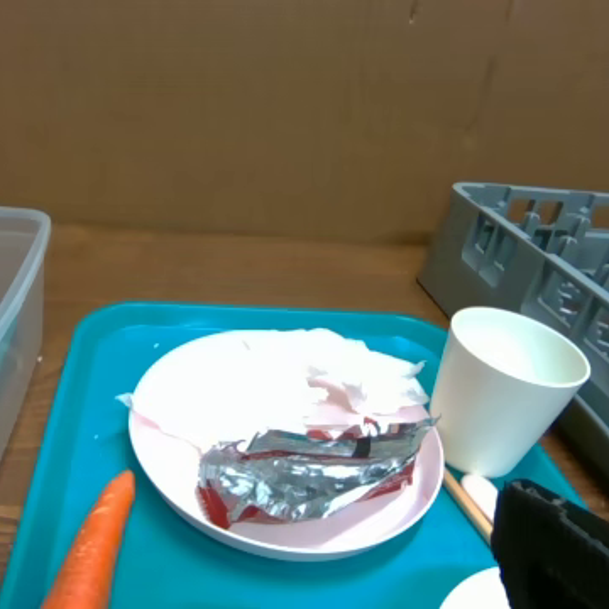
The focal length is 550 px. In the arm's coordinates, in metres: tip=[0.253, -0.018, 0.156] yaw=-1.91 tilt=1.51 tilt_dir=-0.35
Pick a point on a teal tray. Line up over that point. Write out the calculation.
Teal tray: at (178, 569)
Going straight down, the gripper lands: below the image
Offset right in the image: about -0.005 m
Offset up in the image: about 0.097 m
Image right, in the arm's axes = (cos(yaw), sin(yaw)) = (cos(-1.91), sin(-1.91)) = (-0.333, -0.943)
Image up, in the arm's axes = (-sin(yaw), cos(yaw)) = (0.943, -0.333)
Move = offset right * image right + offset up * image up = -0.005 * (-0.333, -0.943) + 0.097 * (0.943, -0.333) = (0.093, -0.028) m
Goal = tip + move = (0.253, -0.018) + (0.093, -0.028) = (0.346, -0.046) m
Length of the move = sqrt(0.093^2 + (-0.028)^2) = 0.097 m
Lined up to begin with (within 0.02 m)? 0.097 >= 0.02, so no
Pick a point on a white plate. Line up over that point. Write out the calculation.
White plate: at (340, 535)
Going straight down, the gripper lands: below the image
Offset right in the image: about 0.074 m
Offset up in the image: about 0.117 m
Image right, in the arm's axes = (cos(yaw), sin(yaw)) = (cos(-1.91), sin(-1.91)) = (-0.333, -0.943)
Image up, in the arm's axes = (-sin(yaw), cos(yaw)) = (0.943, -0.333)
Move = offset right * image right + offset up * image up = 0.074 * (-0.333, -0.943) + 0.117 * (0.943, -0.333) = (0.086, -0.109) m
Goal = tip + move = (0.253, -0.018) + (0.086, -0.109) = (0.339, -0.127) m
Length of the move = sqrt(0.086^2 + (-0.109)^2) = 0.139 m
Lined up to begin with (within 0.02 m)? 0.139 >= 0.02, so no
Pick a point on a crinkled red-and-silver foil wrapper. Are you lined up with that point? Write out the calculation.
Crinkled red-and-silver foil wrapper: at (288, 476)
Going straight down, the gripper lands: below the image
Offset right in the image: about 0.044 m
Offset up in the image: about 0.129 m
Image right, in the arm's axes = (cos(yaw), sin(yaw)) = (cos(-1.91), sin(-1.91)) = (-0.333, -0.943)
Image up, in the arm's axes = (-sin(yaw), cos(yaw)) = (0.943, -0.333)
Move = offset right * image right + offset up * image up = 0.044 * (-0.333, -0.943) + 0.129 * (0.943, -0.333) = (0.107, -0.084) m
Goal = tip + move = (0.253, -0.018) + (0.107, -0.084) = (0.360, -0.102) m
Length of the move = sqrt(0.107^2 + (-0.084)^2) = 0.136 m
Lined up (within 0.02 m)? 0.136 >= 0.02, so no
